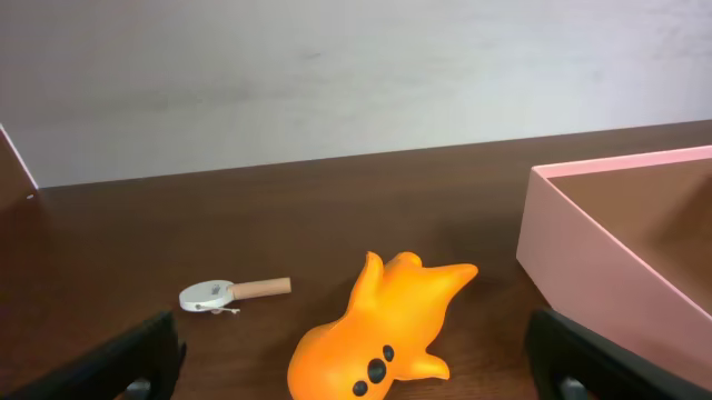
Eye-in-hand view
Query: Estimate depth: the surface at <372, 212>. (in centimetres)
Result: 45.9 centimetres
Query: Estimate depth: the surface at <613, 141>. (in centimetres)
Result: 57.4 centimetres
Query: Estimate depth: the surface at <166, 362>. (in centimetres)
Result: 8.9 centimetres
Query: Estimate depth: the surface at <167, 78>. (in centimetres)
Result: 54.8 centimetres
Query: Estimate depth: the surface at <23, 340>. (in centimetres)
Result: 32.7 centimetres
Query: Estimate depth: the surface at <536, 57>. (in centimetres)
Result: 55.6 centimetres
